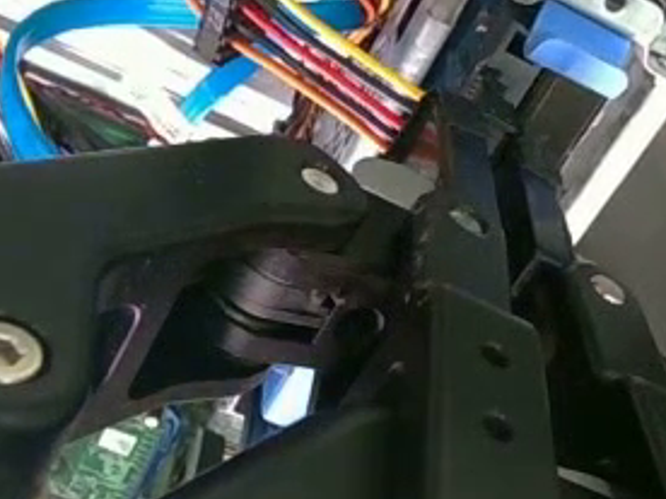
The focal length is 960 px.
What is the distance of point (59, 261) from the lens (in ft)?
0.270

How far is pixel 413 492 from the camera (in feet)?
0.242

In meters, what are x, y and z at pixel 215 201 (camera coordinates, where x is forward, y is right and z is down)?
(0.099, -0.012, -0.005)

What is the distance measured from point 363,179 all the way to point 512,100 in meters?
0.046

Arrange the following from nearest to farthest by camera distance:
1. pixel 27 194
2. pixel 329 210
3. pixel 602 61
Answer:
pixel 27 194
pixel 329 210
pixel 602 61

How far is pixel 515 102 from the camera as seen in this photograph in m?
0.162

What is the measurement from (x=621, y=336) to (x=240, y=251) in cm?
4.7

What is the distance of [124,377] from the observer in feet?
0.338

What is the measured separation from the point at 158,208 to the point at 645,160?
0.221m

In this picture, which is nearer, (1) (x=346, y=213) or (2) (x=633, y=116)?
(1) (x=346, y=213)

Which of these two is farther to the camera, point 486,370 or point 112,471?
point 112,471

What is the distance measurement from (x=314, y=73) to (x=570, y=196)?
5.1cm

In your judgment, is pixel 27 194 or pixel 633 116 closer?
pixel 27 194

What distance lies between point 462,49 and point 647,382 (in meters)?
0.076

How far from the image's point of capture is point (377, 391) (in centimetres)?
9.3

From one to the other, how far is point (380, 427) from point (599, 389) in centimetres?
3.1

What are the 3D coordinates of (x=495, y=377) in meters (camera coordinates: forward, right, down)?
(0.088, 0.015, 0.012)

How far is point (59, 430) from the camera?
71mm

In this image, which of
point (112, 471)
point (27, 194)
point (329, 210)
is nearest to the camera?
point (27, 194)

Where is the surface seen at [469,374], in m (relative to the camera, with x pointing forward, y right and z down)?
(0.086, 0.012, 0.011)

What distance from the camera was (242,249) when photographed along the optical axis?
0.336 feet

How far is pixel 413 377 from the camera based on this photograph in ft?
0.287

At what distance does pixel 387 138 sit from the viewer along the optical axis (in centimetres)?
15.5
